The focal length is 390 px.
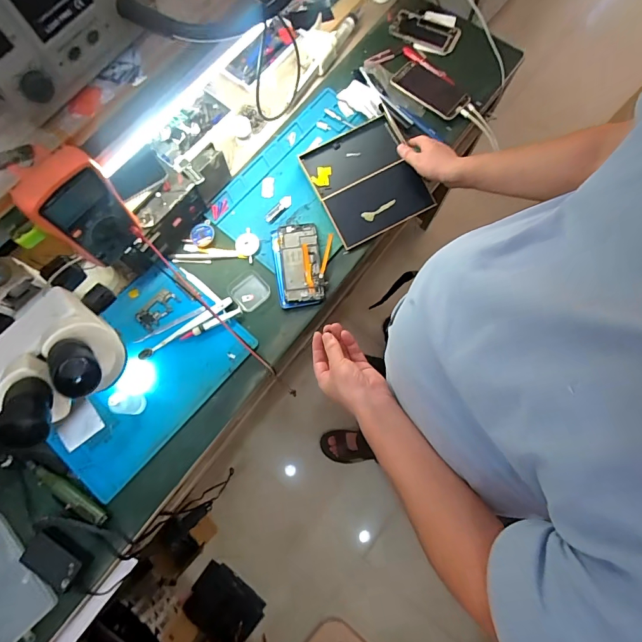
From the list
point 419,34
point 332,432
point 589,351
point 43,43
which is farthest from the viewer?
point 332,432

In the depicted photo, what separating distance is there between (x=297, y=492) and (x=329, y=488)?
116mm

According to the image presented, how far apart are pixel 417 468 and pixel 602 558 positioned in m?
0.245

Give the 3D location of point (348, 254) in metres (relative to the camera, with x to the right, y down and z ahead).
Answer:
(0.051, -0.121, 0.719)

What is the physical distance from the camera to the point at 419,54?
820 mm

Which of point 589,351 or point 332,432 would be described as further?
point 332,432

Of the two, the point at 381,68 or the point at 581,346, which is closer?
the point at 581,346

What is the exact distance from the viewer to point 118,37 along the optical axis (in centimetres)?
42.8

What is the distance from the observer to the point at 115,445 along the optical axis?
0.641m

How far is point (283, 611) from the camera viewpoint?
4.073 ft

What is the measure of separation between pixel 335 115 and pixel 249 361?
1.677 feet

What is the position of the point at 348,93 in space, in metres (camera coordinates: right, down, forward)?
(0.055, -0.452, 0.781)

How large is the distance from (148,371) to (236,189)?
0.368 m

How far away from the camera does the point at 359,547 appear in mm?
1348

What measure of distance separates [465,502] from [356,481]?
1.087 meters

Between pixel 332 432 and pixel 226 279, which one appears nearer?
pixel 226 279

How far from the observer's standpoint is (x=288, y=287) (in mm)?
698

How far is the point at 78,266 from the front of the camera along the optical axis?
568 mm

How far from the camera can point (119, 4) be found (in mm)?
416

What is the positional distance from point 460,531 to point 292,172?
0.645 metres

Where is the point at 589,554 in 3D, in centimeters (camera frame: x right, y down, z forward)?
(12.8, 11.1, 18.7)

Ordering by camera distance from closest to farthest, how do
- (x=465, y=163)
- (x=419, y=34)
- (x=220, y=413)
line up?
1. (x=465, y=163)
2. (x=220, y=413)
3. (x=419, y=34)

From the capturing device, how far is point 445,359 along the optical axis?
1.185 ft
